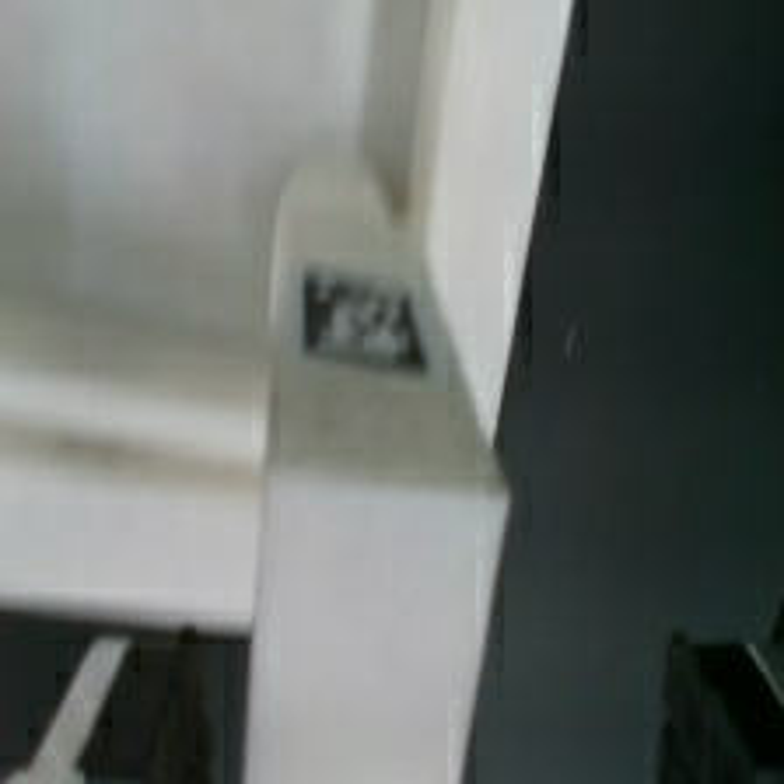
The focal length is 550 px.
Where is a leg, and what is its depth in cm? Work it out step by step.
Pixel: (369, 456)
Opposite edges: (268, 470), (502, 483)
Size in pixels = sqrt((502 - 268)^2 + (483 - 470)^2) = 234 px
Actual size ≈ 3.0 cm
Depth = focal length * actual size / size in pixels = 550 * 3.0 / 234 = 7.1 cm
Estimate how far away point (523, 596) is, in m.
0.20
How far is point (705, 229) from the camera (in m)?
0.18
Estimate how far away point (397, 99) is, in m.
0.15
